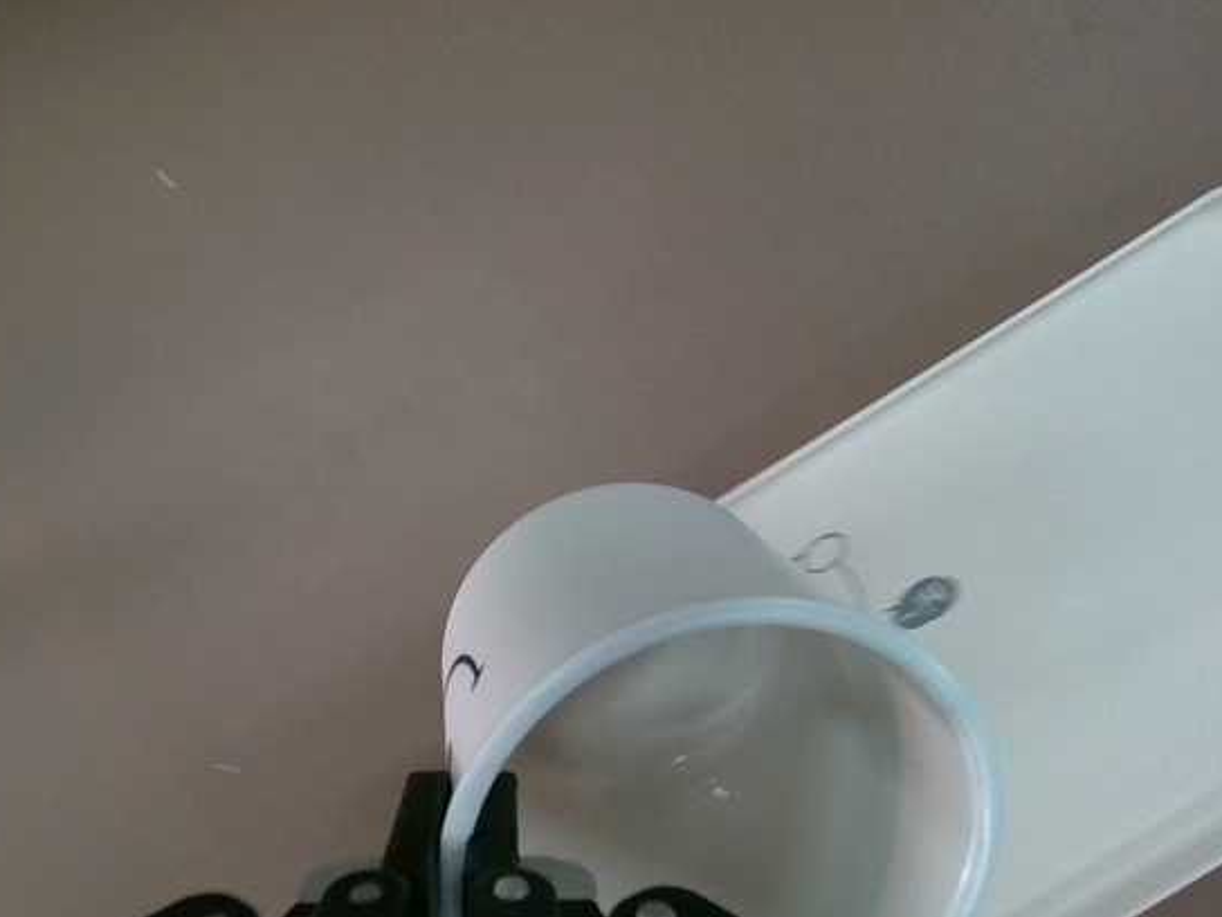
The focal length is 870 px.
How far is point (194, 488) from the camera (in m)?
0.34
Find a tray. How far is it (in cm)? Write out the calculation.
Position in the image: (1020, 506)
Edge pixels: (974, 343), (1176, 889)
Size in pixels = sqrt((1176 - 974)^2 + (889 - 343)^2) = 582 px
Physical size: about 22.4 cm
Depth = focal length * physical size / size in pixels = 870 * 22.4 / 582 = 33.5 cm
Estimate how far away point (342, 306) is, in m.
0.34
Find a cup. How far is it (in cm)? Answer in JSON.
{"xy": [737, 738], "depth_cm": 21.0}
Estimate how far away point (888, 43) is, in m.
0.34
